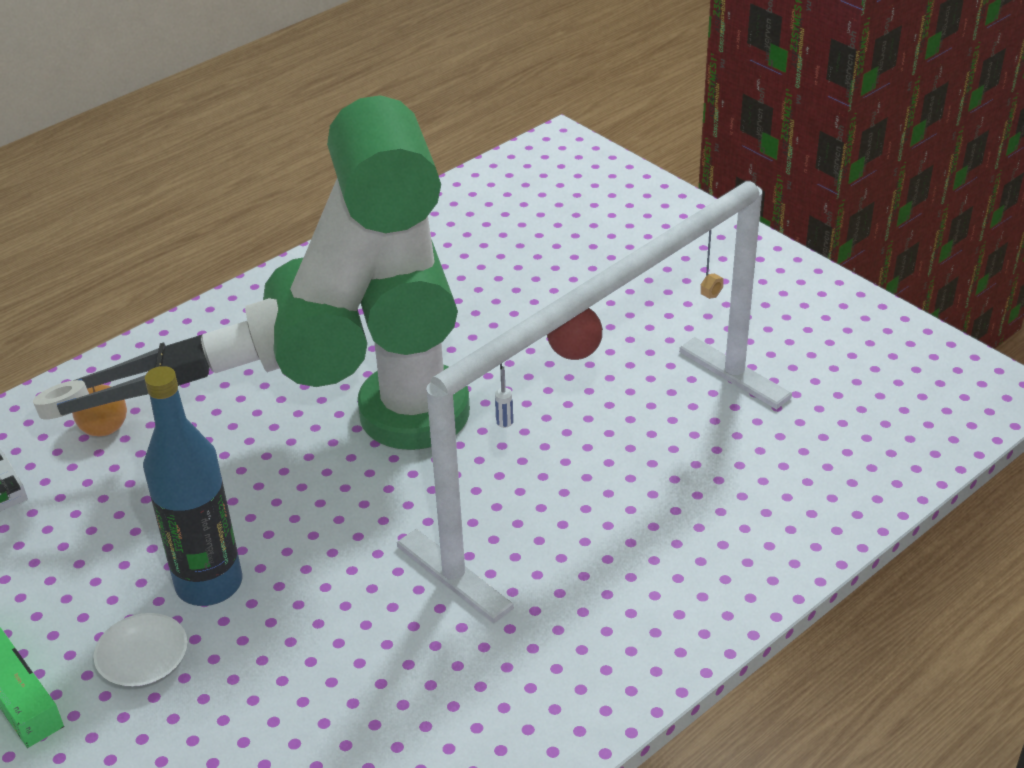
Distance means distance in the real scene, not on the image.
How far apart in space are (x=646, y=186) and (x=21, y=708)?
3.915 feet

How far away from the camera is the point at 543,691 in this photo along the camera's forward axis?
5.123ft

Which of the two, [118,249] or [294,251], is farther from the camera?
[118,249]

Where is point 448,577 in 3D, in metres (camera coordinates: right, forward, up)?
(-0.070, 1.665, -0.213)

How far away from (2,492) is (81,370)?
253mm

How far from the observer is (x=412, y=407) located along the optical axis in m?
1.829

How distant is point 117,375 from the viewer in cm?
177.6

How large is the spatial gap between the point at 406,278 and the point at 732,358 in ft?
1.484

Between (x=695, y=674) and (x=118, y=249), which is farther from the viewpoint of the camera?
(x=118, y=249)

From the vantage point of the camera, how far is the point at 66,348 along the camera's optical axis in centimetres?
346.7

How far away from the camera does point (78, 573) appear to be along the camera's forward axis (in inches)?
67.07

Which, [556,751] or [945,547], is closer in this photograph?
[556,751]

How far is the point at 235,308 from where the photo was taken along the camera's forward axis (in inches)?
81.27

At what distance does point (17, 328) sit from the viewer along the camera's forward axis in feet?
11.576

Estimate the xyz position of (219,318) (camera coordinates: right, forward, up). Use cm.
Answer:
(-39.7, 204.9, 8.9)

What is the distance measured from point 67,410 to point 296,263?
0.308 m

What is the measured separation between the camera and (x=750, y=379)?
1.905m

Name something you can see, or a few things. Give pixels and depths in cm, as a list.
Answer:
- screwdriver (503,403): 157.9 cm
- nut (711,286): 175.6 cm
